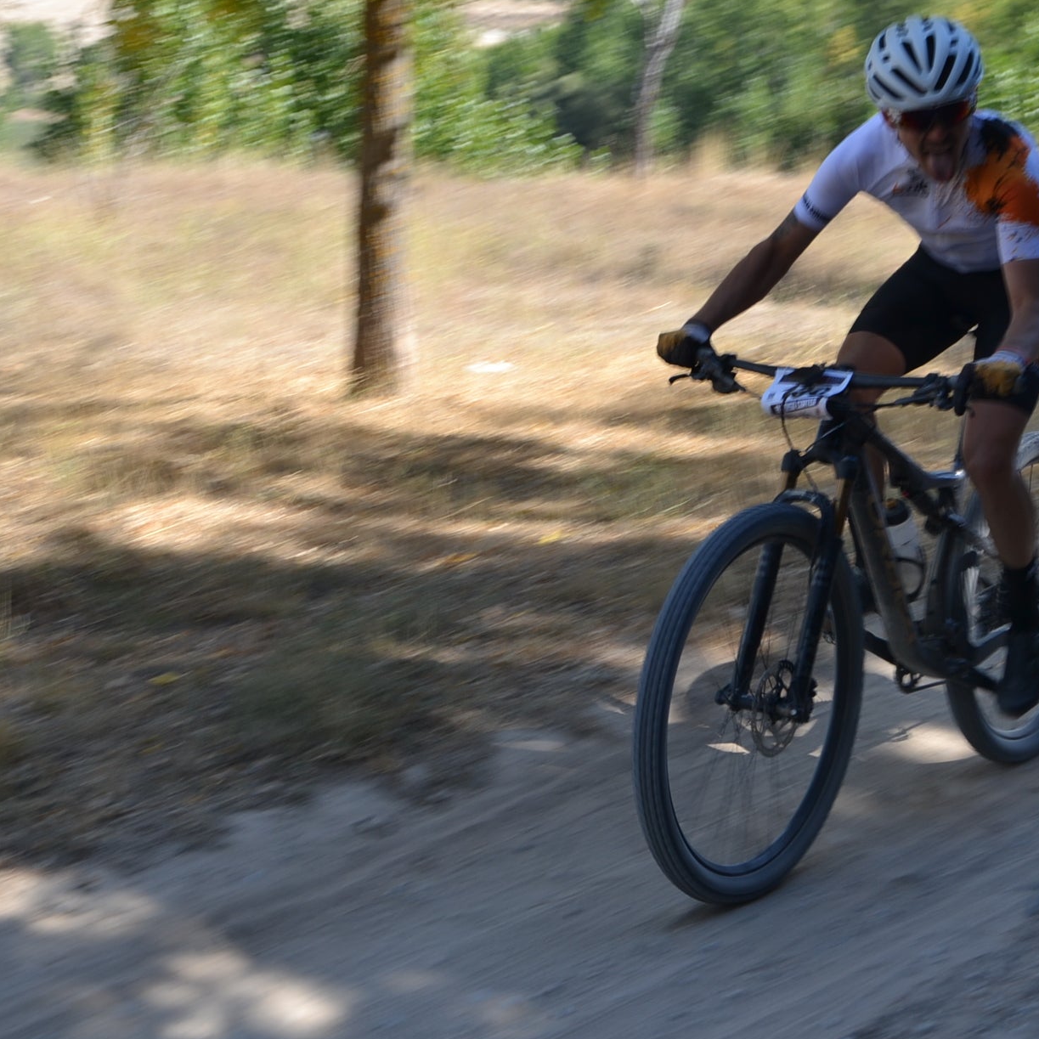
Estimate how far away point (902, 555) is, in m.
4.20
